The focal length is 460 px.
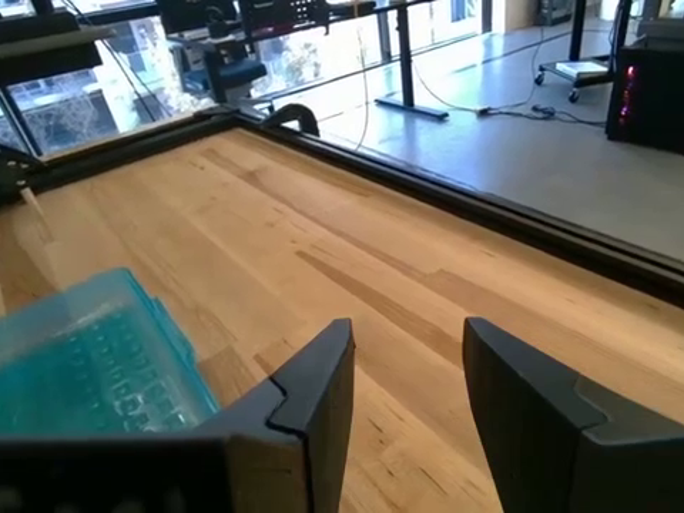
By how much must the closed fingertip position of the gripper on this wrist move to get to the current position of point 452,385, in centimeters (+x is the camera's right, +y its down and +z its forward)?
(5.1, 6.1, 17.3)

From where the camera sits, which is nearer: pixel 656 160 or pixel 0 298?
pixel 0 298

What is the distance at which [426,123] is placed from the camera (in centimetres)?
317.6

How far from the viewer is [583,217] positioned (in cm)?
195.7

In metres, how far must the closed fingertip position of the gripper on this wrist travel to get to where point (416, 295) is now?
0.25

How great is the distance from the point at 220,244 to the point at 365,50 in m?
3.72

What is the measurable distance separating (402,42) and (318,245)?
3.12 m

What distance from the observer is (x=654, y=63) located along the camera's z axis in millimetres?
2238

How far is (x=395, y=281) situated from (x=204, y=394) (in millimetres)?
171

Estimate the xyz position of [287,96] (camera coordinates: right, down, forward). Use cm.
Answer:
(-42.1, -124.8, 363.5)

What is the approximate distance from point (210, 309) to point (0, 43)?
888mm

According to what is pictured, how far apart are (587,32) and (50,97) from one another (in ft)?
14.13

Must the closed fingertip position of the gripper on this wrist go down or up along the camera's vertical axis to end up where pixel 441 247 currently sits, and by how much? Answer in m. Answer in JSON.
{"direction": "up", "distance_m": 0.027}

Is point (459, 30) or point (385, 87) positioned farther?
point (459, 30)

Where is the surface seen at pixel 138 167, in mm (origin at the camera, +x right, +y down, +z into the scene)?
(-291, -128, 683)

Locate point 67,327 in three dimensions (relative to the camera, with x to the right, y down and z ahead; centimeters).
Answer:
(-21.4, 5.5, 37.5)

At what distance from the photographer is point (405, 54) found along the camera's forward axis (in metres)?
3.23

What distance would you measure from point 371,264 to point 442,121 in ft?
9.82

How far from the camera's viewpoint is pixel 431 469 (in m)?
0.24

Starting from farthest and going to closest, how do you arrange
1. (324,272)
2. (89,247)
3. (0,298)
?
1. (89,247)
2. (0,298)
3. (324,272)

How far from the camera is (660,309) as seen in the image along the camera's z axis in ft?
0.99

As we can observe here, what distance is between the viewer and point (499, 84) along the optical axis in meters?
3.64

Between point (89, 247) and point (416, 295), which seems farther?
point (89, 247)

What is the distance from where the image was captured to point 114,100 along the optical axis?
3385 mm

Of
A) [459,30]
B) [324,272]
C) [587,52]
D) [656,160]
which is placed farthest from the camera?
[459,30]

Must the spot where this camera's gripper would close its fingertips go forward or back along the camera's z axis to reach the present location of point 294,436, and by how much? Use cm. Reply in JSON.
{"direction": "back", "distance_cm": 5.1}

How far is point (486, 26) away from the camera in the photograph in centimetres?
471.2
